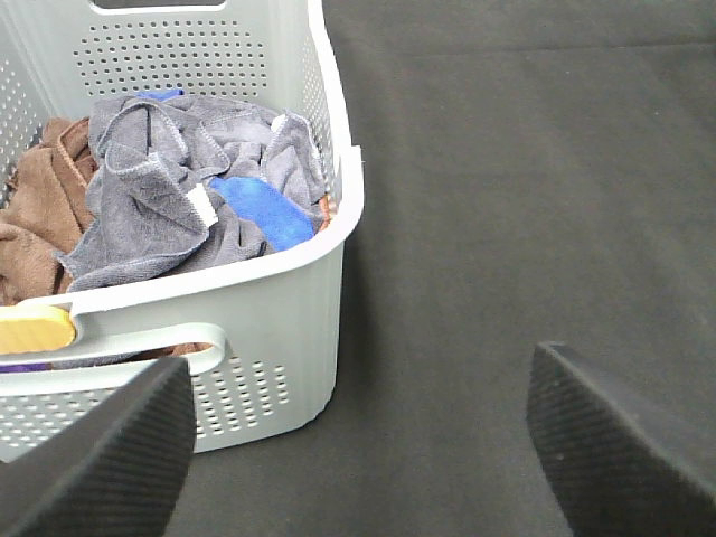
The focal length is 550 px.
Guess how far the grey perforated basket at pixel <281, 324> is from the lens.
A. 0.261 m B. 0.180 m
A. 0.261 m

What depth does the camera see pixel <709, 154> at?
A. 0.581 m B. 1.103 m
A. 0.581 m

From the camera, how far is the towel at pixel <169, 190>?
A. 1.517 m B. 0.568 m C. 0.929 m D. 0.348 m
D. 0.348 m

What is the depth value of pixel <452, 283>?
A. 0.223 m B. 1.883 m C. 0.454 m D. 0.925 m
C. 0.454 m

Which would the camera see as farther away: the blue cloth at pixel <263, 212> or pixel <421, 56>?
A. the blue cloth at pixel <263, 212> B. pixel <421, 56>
B. pixel <421, 56>

